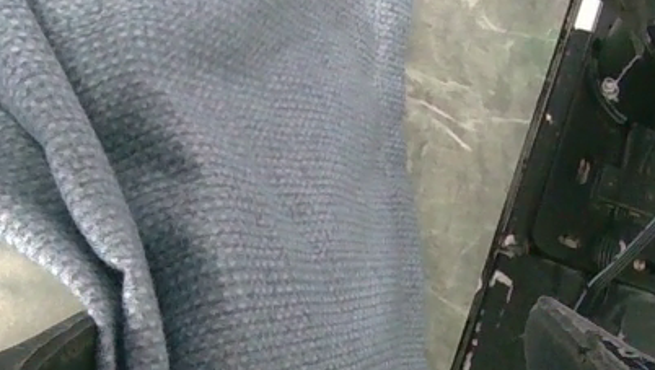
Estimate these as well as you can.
deeper of pixel (608, 41) and the pillowcase at (232, 154) ... pixel (608, 41)
sensor-to-pixel (566, 225) distance ... 315 millimetres
pixel (424, 131) depth ... 341 millimetres
pixel (233, 233) depth value ... 159 millimetres
camera-to-pixel (194, 266) distance ... 150 millimetres
point-to-point distance the pillowcase at (232, 154)–pixel (608, 41) ... 215 millimetres
closer to viewer pixel (321, 108) vs pixel (461, 61) ... pixel (321, 108)
Euclidean distance pixel (194, 266) to pixel (233, 233) ... 13 millimetres
